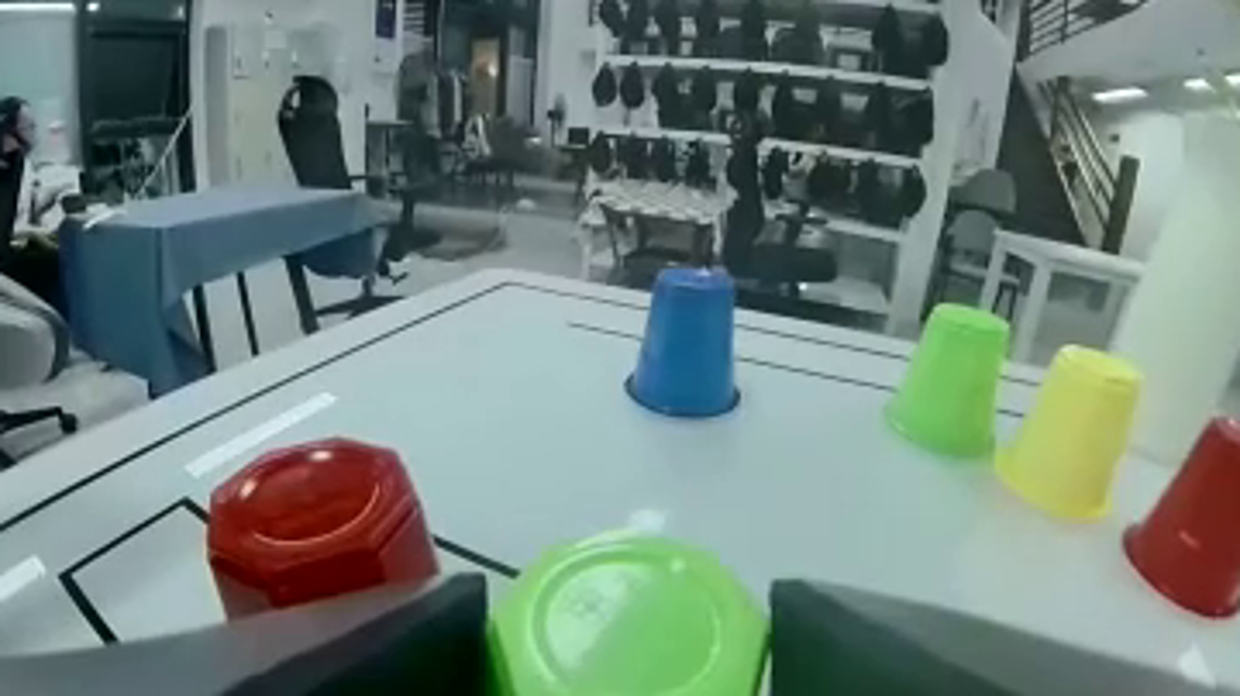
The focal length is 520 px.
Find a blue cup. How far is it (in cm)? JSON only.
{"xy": [683, 377], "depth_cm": 29.8}
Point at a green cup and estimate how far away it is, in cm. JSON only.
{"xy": [942, 408], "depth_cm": 27.5}
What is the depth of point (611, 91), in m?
3.000
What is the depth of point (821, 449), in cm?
27.8
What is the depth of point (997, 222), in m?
3.007
